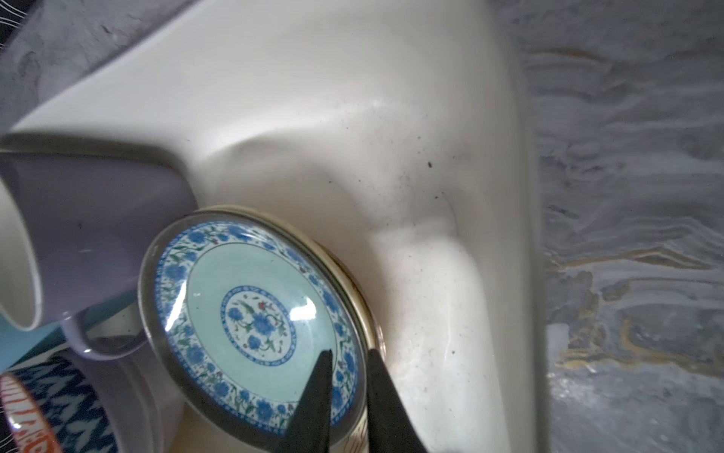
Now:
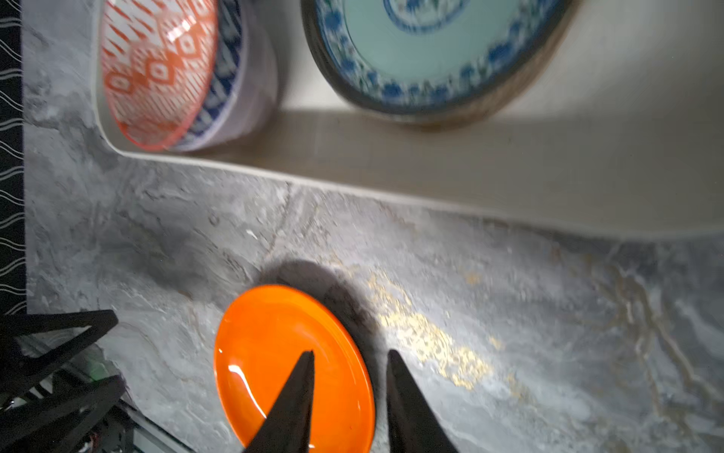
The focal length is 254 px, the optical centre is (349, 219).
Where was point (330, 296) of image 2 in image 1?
out of view
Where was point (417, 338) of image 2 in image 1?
out of view
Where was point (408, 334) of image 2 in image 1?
out of view
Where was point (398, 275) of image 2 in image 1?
out of view
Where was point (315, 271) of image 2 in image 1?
out of view
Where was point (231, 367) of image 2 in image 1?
out of view
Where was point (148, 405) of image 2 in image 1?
out of view
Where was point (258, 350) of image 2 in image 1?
out of view
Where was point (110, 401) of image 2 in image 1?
out of view
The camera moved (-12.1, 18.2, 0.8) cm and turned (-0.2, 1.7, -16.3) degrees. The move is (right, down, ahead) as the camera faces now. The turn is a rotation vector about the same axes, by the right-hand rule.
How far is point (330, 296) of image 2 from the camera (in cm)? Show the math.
Match in image 1: out of view, so can't triangulate
Depth ≈ 20.8 cm
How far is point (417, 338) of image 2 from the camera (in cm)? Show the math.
Match in image 1: out of view, so can't triangulate
Depth ≈ 18.1 cm
